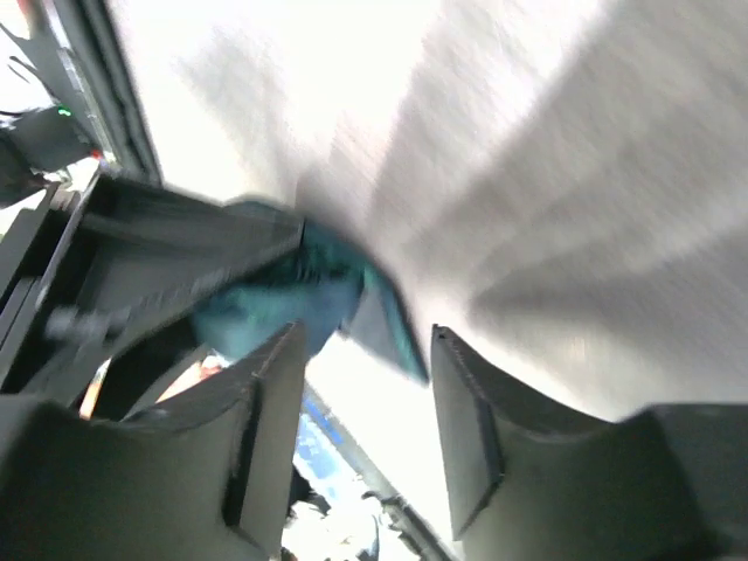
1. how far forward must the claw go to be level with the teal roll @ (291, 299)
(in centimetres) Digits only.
2.7
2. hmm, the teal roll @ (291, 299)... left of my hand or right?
left
